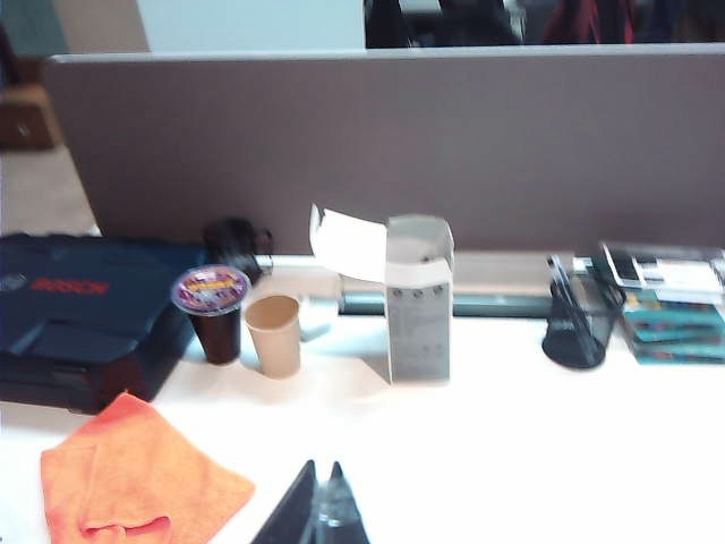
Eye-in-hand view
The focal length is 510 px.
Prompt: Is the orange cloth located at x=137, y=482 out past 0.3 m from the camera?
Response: Yes.

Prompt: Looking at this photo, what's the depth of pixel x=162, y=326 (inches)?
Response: The camera is 26.5 in from pixel x=162, y=326.

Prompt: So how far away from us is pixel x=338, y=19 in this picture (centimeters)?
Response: Close to 212.5 cm.

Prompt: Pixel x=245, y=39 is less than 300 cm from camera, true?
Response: Yes.

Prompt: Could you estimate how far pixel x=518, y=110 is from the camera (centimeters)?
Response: The depth is 71.8 cm.

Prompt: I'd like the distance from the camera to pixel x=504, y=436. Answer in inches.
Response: Maybe 23.5 in.

